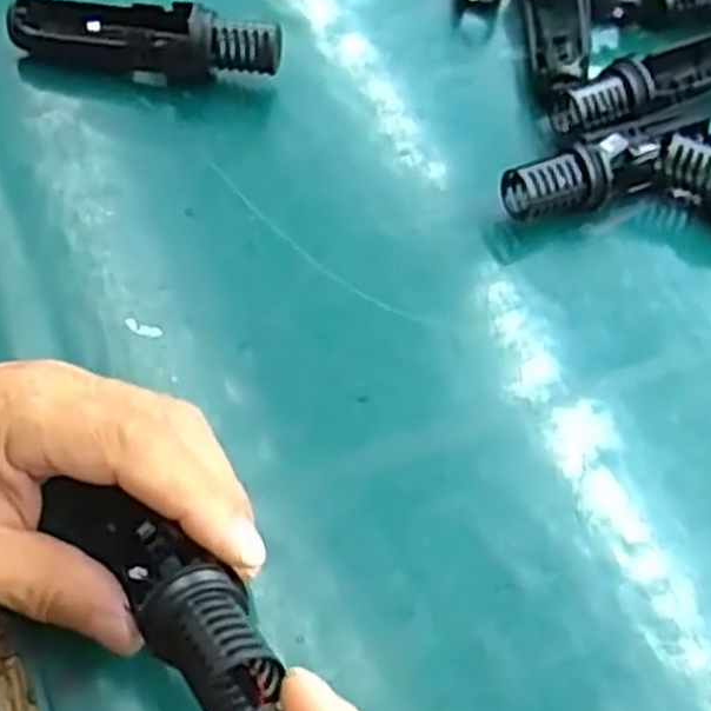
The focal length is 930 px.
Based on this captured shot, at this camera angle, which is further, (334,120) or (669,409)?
(334,120)

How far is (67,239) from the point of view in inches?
15.29

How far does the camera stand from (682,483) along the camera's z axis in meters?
0.364

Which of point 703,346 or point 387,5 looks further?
point 387,5

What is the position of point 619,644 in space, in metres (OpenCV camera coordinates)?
(0.094, 0.103, 0.328)

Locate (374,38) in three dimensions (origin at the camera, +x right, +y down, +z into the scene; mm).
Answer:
(10, -157, 466)

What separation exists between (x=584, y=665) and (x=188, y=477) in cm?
16.1

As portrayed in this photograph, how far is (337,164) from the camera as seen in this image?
425 mm

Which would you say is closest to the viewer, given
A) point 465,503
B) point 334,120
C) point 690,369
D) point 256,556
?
point 256,556

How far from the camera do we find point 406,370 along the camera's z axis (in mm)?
379

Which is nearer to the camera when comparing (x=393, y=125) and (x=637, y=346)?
(x=637, y=346)

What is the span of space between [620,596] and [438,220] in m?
0.177

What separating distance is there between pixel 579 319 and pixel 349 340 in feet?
0.323

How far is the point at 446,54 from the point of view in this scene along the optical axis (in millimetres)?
472

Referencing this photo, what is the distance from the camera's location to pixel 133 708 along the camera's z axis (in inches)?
11.94

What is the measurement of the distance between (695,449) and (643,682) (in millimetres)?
98

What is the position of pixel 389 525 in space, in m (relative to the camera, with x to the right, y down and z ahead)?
(0.013, 0.064, 0.345)

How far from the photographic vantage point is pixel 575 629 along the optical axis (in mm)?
329

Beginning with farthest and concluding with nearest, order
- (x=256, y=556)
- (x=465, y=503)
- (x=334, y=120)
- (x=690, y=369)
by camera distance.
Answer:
1. (x=334, y=120)
2. (x=690, y=369)
3. (x=465, y=503)
4. (x=256, y=556)

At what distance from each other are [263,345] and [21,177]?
0.435 feet

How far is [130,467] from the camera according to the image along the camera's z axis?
10.21 inches

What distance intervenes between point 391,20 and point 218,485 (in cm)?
30.0

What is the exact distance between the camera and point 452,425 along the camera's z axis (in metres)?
0.367
